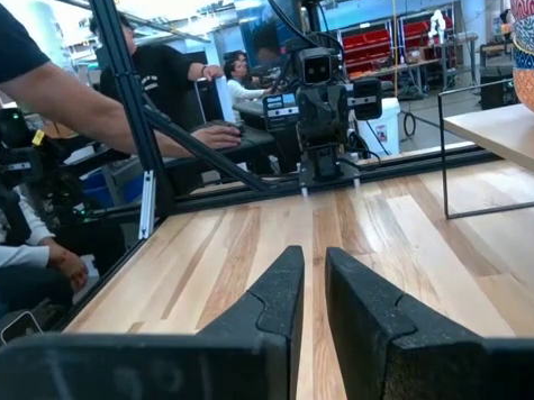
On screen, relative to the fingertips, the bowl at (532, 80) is higher.
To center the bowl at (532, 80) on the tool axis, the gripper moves 23 centimeters to the right and 4 centimeters up.
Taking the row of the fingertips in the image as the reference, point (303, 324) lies below it.
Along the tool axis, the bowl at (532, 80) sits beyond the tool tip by 26 centimeters.
